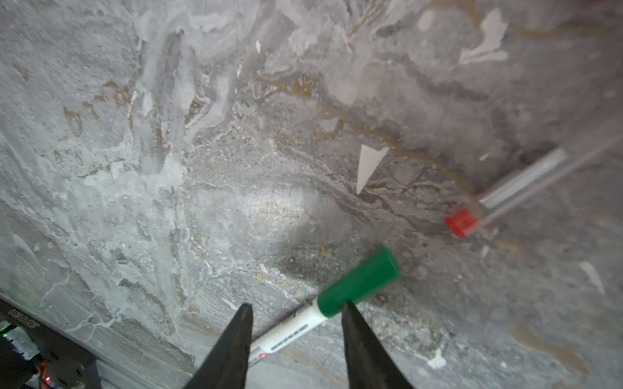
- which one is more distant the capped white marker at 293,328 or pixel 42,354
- pixel 42,354
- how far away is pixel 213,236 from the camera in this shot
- about 4.8 in
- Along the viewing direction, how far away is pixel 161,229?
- about 5.2 in
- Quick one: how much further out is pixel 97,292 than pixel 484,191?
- about 4.1 in
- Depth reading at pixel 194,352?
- about 6.3 in
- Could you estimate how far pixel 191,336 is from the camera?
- about 6.1 in
